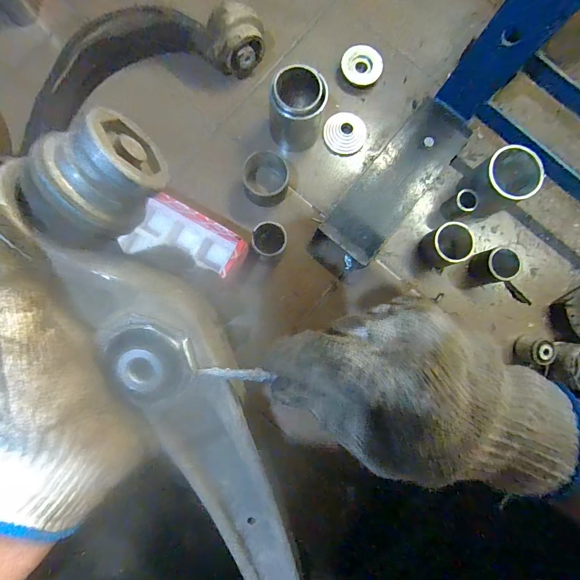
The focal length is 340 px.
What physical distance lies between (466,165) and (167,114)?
0.556 m

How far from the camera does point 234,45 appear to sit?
53.4cm

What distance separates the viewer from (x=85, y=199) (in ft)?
0.472

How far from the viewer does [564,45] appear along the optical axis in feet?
2.354

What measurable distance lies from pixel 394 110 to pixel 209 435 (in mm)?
662

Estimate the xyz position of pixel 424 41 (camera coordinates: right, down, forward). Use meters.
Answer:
(0.258, -0.475, 0.644)

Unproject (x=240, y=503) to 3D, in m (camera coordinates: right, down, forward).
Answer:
(-0.030, 0.130, 0.204)

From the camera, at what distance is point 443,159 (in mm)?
583

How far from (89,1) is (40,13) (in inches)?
3.46

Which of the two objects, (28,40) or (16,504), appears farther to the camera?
(28,40)

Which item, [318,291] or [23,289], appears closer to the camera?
[23,289]

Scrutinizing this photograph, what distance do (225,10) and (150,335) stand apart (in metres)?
0.573

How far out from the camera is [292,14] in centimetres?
63.2

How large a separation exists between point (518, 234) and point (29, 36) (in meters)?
0.974

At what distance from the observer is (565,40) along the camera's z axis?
0.713m

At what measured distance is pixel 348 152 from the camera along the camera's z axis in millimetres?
610

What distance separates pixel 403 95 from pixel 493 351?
0.642 metres

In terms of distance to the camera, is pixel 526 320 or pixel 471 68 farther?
pixel 526 320

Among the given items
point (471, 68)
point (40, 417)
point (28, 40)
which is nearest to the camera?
point (40, 417)

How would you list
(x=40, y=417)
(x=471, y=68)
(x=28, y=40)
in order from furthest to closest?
(x=28, y=40) → (x=471, y=68) → (x=40, y=417)

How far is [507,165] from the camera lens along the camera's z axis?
577 mm

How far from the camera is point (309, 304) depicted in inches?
22.77

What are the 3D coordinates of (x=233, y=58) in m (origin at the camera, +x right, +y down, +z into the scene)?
(-0.092, -0.377, 0.548)
